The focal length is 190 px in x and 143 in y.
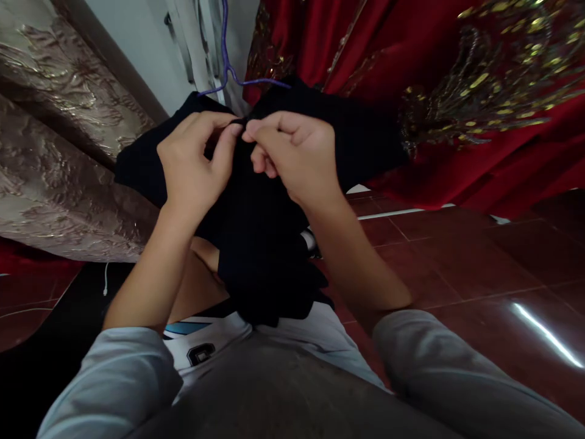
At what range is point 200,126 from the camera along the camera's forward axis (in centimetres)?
15.0

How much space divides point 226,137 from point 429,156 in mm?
284

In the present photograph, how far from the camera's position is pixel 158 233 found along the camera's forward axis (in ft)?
0.622

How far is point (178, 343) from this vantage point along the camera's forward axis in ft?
1.121

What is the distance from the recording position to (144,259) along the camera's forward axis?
19.0 cm

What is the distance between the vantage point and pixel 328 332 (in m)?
0.446

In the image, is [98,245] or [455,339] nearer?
[455,339]

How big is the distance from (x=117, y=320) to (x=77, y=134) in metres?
0.430

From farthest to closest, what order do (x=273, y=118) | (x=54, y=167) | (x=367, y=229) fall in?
(x=367, y=229) > (x=54, y=167) > (x=273, y=118)

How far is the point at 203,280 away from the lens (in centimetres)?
39.7

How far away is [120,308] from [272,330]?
33.1cm

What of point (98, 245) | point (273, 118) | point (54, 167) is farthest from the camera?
point (98, 245)

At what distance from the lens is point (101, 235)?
341 mm

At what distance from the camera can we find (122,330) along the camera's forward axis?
0.594 feet

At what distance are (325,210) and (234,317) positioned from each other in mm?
408

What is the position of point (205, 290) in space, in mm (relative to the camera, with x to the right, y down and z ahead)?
(-192, 210, 396)

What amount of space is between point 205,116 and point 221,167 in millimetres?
57

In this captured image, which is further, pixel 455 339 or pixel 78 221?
pixel 78 221

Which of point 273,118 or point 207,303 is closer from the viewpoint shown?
point 273,118

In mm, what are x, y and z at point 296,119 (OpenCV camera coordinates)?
(2, -120, 182)

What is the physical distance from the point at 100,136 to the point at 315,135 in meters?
0.409

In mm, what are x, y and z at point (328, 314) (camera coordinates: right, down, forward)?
(74, 284, 476)

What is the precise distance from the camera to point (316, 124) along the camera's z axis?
0.585 feet
